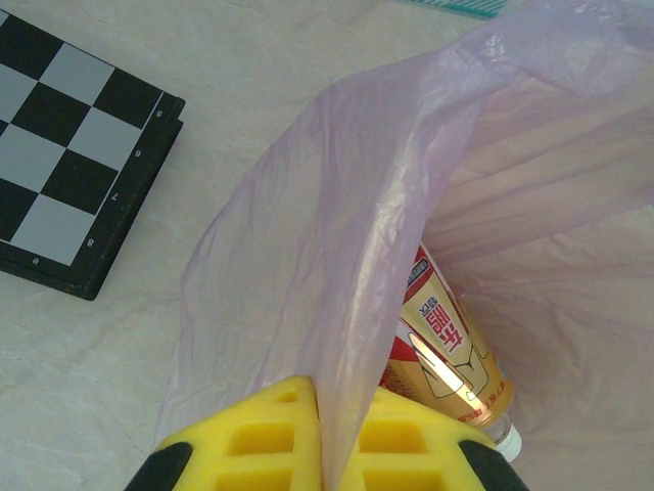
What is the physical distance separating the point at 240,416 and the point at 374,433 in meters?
0.024

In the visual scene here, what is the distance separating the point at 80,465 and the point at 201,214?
22.0cm

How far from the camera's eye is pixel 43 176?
0.292 m

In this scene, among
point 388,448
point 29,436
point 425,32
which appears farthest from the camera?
point 425,32

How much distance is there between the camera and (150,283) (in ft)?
1.125

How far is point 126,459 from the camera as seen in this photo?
31.2cm

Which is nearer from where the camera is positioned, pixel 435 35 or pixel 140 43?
pixel 140 43

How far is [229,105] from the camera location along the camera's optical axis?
1.309 feet

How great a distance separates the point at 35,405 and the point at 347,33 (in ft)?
1.563

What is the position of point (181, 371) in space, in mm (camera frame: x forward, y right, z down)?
(333, -116, 104)

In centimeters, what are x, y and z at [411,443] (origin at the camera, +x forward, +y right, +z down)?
(6.9, 1.6, 3.4)

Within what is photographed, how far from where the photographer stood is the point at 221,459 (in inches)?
2.33

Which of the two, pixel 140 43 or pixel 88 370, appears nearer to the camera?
pixel 88 370

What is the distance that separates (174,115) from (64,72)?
0.279 feet

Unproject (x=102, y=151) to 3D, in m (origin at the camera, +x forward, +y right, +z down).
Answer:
(0.310, -0.170, -0.074)

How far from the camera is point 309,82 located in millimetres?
437

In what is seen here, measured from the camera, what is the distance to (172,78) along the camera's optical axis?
38.3cm

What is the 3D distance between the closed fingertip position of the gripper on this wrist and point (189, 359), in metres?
0.268

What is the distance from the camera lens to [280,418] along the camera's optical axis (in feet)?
0.231

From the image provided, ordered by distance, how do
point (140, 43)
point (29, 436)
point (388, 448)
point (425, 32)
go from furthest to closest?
point (425, 32) → point (140, 43) → point (29, 436) → point (388, 448)

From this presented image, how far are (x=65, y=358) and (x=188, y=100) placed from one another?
0.821ft

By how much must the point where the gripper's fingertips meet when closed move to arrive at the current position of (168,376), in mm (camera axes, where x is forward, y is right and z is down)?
(241, -129, 73)

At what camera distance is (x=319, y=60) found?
0.447m

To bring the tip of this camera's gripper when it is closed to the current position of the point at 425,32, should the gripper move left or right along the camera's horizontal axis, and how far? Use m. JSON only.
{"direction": "right", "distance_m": 0.134}

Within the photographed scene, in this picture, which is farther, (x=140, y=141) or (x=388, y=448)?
(x=140, y=141)

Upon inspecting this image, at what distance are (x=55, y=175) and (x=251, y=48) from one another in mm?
235

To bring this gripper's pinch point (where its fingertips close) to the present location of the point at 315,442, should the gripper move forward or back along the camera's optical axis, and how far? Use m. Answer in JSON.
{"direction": "back", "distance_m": 0.029}
